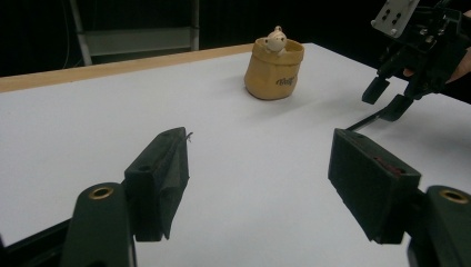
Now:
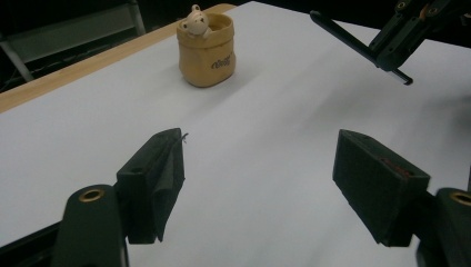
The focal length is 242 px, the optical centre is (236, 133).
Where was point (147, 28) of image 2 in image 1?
[200, 51]
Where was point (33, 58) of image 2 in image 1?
[99, 53]
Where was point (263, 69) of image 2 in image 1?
[318, 98]
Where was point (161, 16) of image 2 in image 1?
[216, 43]
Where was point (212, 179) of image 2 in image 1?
[264, 175]
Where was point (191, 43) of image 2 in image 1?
[265, 58]
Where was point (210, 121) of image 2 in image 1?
[266, 128]
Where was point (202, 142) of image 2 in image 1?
[257, 143]
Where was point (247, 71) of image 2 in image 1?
[302, 97]
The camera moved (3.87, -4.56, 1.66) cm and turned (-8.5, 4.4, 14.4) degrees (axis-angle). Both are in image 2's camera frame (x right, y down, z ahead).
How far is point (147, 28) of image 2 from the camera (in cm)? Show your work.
Same point in image 1: (200, 51)
Lens distortion: small
With the camera's turn undone = (200, 51) rotated by (8.5, -4.4, -14.4) degrees = (152, 22)
Disparity in y = 22 − 28 = -6 px, too small to triangulate
Depth by eye ≈ 165.4 cm
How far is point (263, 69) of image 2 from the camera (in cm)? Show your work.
Same point in image 1: (318, 98)
Lens distortion: small
With the camera's turn undone = (318, 98) rotated by (8.5, -4.4, -14.4) degrees = (285, 44)
Disparity in y = 44 − 69 = -25 px
Pixels from centre = 44 − 133 = -89 px
Depth = (focal length × move down − pixels from centre × move ahead) ÷ disparity = (242 × (-4.56) − (-89) × 1.66) ÷ (-25) = (-1103.52 − (-147.74)) ÷ (-25) = -955.78 ÷ (-25) = 38.2 cm
